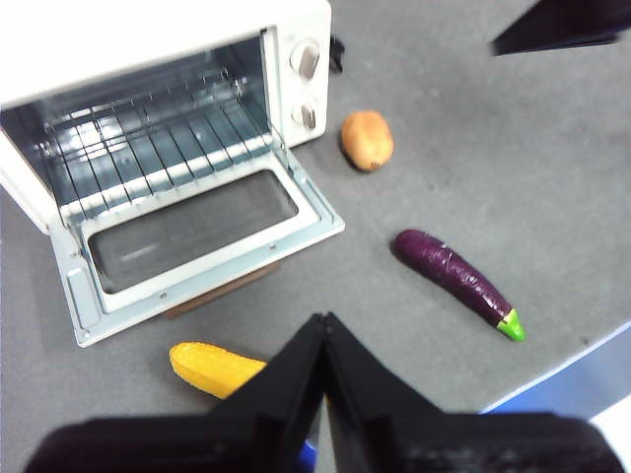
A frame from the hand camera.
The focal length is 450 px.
Could you figure out which of the yellow corn cob located at [217, 368] and the oven door located at [196, 237] is farther away?
the oven door
What's the grasp width for the potato located at [366, 139]?
0.068 meters
